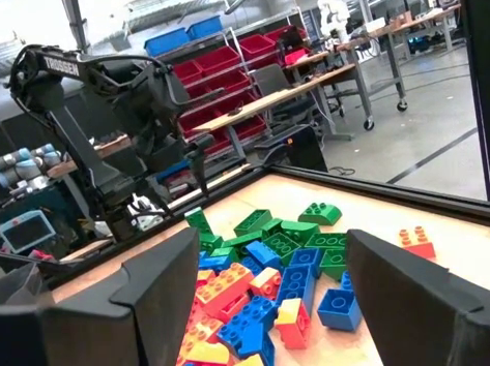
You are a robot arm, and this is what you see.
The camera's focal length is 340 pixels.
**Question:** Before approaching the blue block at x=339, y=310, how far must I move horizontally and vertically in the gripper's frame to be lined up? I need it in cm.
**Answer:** Right: 7.6 cm and down: 16.2 cm

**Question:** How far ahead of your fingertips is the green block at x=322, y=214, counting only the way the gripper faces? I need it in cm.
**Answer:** About 35.5 cm

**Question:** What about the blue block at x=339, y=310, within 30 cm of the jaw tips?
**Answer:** Yes

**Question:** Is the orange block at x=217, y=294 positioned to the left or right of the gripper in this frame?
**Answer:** Left

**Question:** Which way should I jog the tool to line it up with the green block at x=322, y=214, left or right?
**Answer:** Right

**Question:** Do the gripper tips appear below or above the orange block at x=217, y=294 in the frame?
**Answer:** Above

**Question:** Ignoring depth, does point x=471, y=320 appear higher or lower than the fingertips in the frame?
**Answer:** Lower

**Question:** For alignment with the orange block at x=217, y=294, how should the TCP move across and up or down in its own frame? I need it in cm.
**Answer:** Left: 4.2 cm and down: 18.8 cm

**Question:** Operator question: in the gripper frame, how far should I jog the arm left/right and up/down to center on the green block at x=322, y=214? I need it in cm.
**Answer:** Right: 10.3 cm and down: 16.3 cm

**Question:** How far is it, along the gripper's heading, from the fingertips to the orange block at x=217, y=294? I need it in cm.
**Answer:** About 20.6 cm

